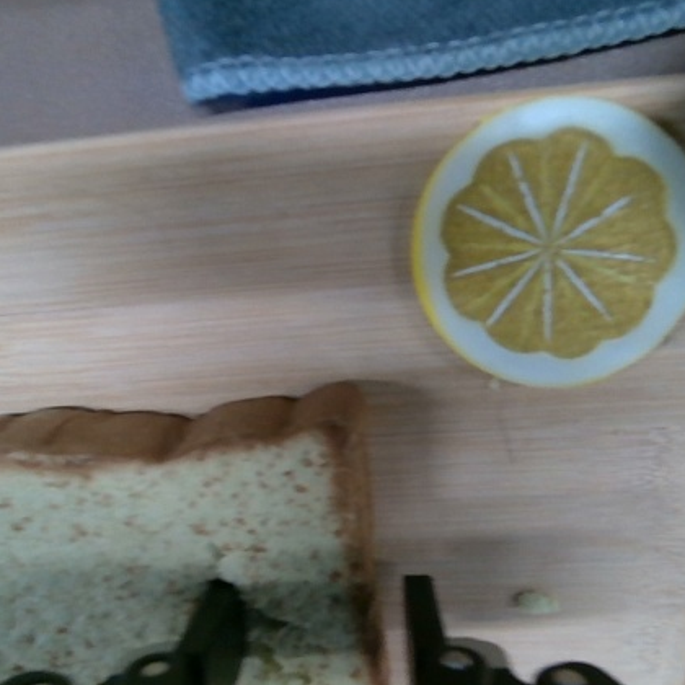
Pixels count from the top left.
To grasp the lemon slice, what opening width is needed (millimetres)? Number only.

57

